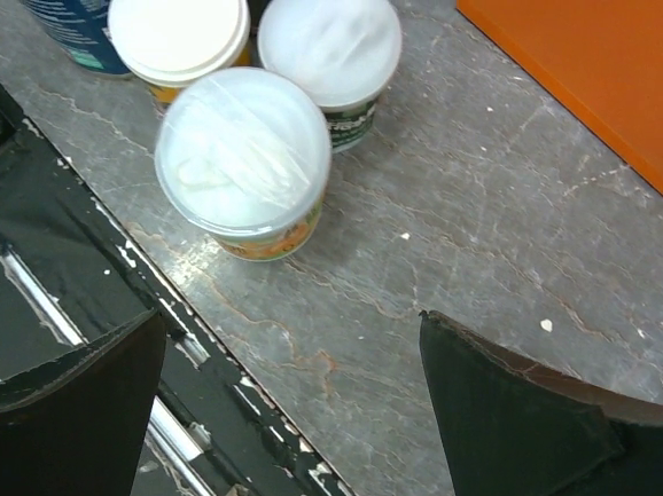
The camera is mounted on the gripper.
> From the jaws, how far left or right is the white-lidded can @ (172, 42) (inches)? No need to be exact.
Close to 2 inches to the left.
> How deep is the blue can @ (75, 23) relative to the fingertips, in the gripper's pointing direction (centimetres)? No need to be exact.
16 centimetres ahead.
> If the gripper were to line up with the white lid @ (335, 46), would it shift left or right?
Right, judging by the image.
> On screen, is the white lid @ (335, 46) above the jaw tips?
Yes.
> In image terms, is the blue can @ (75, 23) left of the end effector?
Yes.
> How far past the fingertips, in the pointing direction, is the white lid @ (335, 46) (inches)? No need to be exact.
That'd be 5 inches.
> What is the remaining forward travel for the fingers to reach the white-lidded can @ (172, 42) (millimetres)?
Approximately 133 millimetres.
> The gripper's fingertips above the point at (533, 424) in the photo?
Yes.
